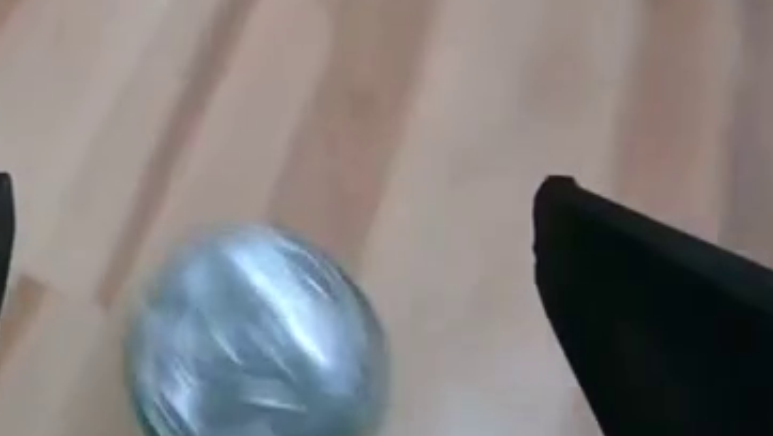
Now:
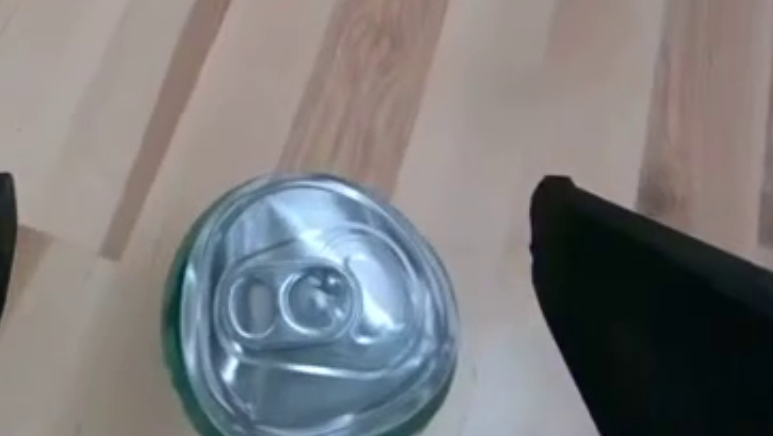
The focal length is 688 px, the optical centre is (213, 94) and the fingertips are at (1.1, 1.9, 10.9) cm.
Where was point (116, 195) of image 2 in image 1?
[109, 251]
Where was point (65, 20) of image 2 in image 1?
[71, 88]
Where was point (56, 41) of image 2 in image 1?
[62, 107]
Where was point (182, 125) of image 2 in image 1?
[173, 186]
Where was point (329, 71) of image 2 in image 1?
[310, 138]
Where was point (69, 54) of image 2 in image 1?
[73, 119]
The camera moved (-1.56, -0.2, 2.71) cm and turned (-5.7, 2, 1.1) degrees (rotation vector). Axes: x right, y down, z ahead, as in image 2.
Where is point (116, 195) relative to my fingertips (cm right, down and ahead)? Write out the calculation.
Match in image 1: (109, 251)
Lens distortion: small
Corrected for the turn = (109, 251) rotated by (5.7, -2, -1.1) degrees = (89, 183)
Shift in x = 89 - 116 = -27 px
Pixels from centre = 89 - 213 = -124 px
Depth = (focal length * move right - pixels from centre * move ahead) / shift = (688 * (-1.56) - (-124) * 2.71) / (-27) = (-1073.28 - (-336.04)) / (-27) = -737.24 / (-27) = 27.3 cm
Right of the camera = (x - centre x) * depth / focal length = (116 - 213) * 27.3 / 688 = -3.8 cm
Down from the camera = (y - centre y) * depth / focal length = (195 - 94) * 27.3 / 688 = 4.0 cm
From the fingertips = (right, down, depth) - fingertips = (-3.8, 4.0, 27.3) - (1.1, 1.9, 10.9) = (-4.9, 2.1, 16.4) cm
Between the fingers? no
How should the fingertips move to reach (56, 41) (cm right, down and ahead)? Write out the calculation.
Match in image 1: (62, 107)
Lens distortion: small
Corrected for the turn = (62, 107) rotated by (5.7, -2, -1.1) degrees = (36, 41)
Shift in x = 36 - 56 = -20 px
Pixels from centre = 36 - 213 = -177 px
Depth = (focal length * move right - pixels from centre * move ahead) / shift = (688 * (-1.56) - (-177) * 2.71) / (-20) = (-1073.28 - (-479.67)) / (-20) = -593.61 / (-20) = 29.7 cm
Right of the camera = (x - centre x) * depth / focal length = (56 - 213) * 29.7 / 688 = -6.8 cm
Down from the camera = (y - centre y) * depth / focal length = (41 - 94) * 29.7 / 688 = -2.3 cm
From the fingertips = (right, down, depth) - fingertips = (-6.8, -2.3, 29.7) - (1.1, 1.9, 10.9) = (-7.9, -4.2, 18.8) cm
Between the fingers? no
